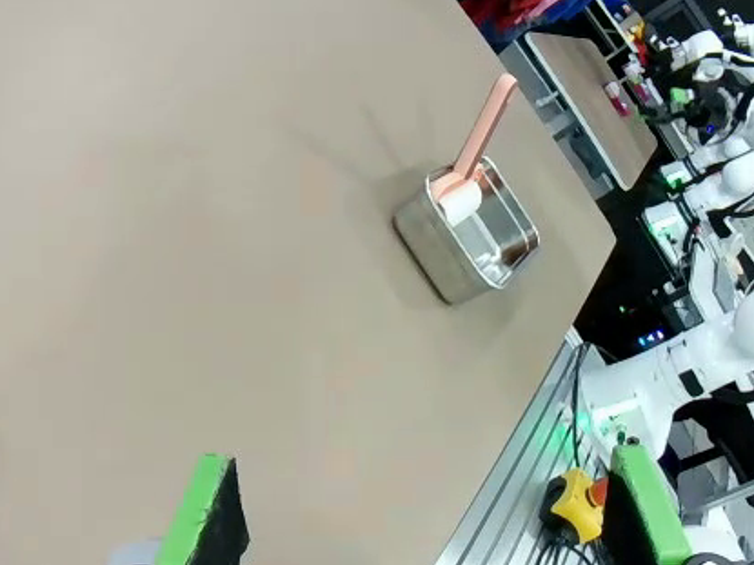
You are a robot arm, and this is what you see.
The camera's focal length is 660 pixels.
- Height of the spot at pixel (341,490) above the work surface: 0.0cm
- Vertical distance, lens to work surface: 32.0cm
